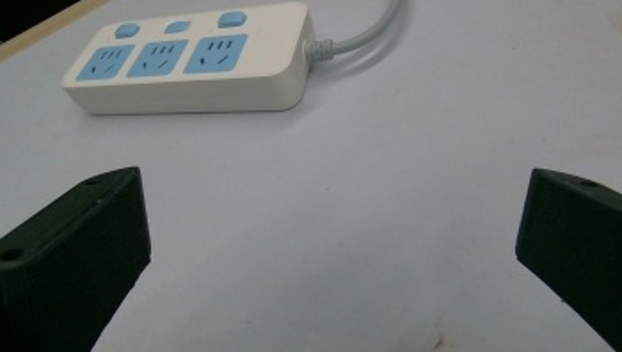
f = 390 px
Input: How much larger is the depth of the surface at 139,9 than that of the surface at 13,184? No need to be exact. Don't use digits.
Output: ten centimetres
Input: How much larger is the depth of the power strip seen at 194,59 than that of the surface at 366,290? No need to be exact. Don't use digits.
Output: seven centimetres
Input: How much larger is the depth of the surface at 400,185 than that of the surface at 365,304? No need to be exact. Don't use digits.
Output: three centimetres
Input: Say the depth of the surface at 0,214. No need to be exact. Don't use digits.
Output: twenty-four centimetres
